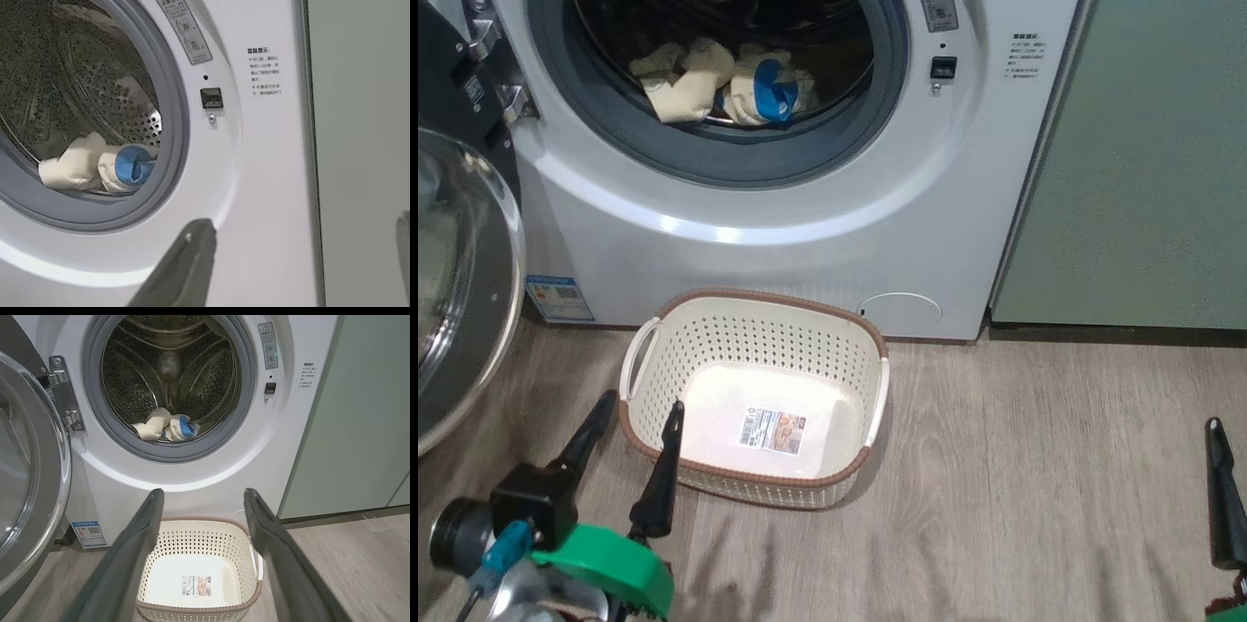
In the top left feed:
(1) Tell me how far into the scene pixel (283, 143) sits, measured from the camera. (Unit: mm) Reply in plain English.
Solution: Around 471 mm.
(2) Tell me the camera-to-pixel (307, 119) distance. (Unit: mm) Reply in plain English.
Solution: About 456 mm.
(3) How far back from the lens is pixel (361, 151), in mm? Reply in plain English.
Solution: The camera is 445 mm from pixel (361, 151).
